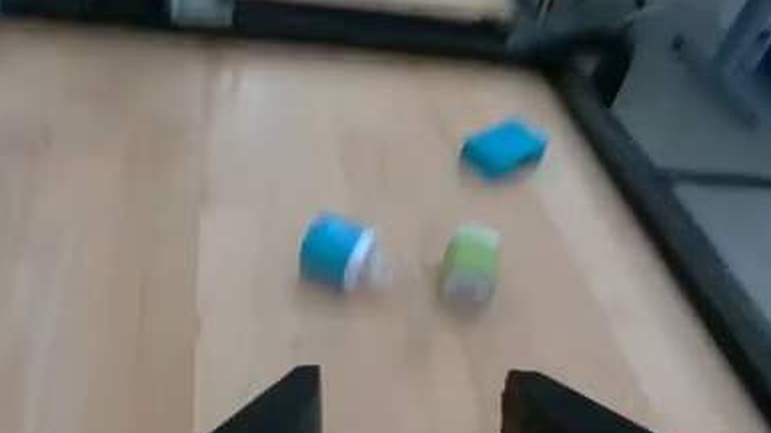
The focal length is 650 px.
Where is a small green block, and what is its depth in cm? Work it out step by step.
Location: (469, 263)
Opposite edges: (469, 227), (469, 305)
Span in the image = 305 - 227 = 78 px
Actual span ≈ 4.4 cm
Distance from the camera = focal length · actual span / span in the image = 650 · 4.4 / 78 = 36.7 cm
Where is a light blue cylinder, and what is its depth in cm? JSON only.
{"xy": [337, 251], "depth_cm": 34.3}
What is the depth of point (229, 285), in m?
0.348
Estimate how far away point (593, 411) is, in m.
0.085
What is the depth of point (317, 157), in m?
0.443
